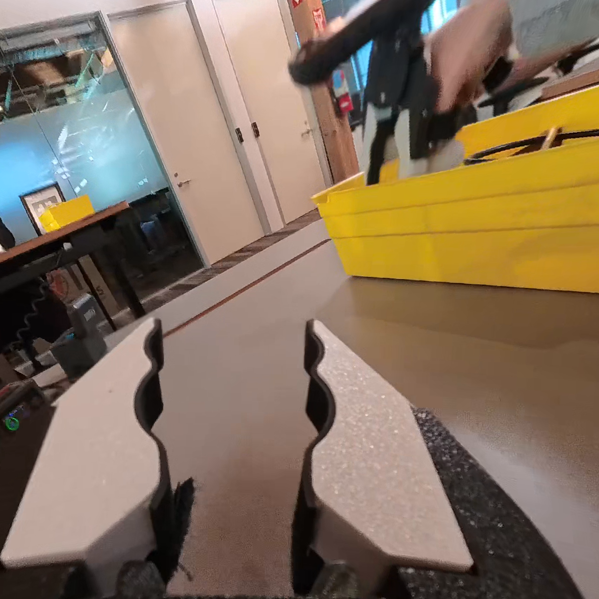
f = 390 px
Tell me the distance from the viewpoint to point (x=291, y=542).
172 mm
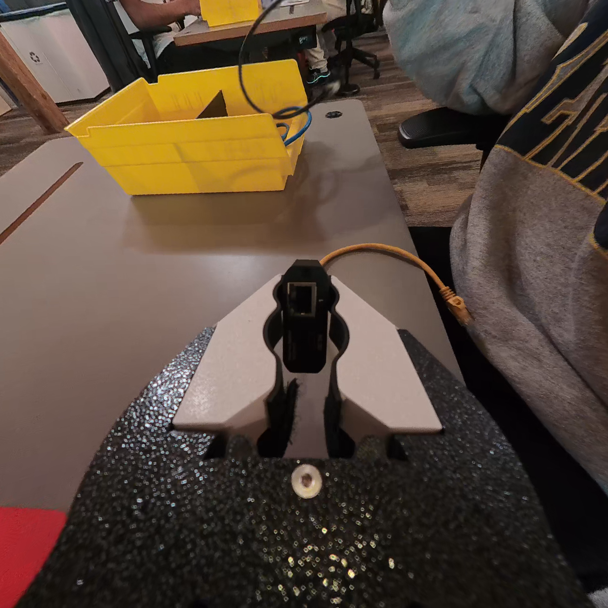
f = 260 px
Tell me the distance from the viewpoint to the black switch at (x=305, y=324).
116 mm
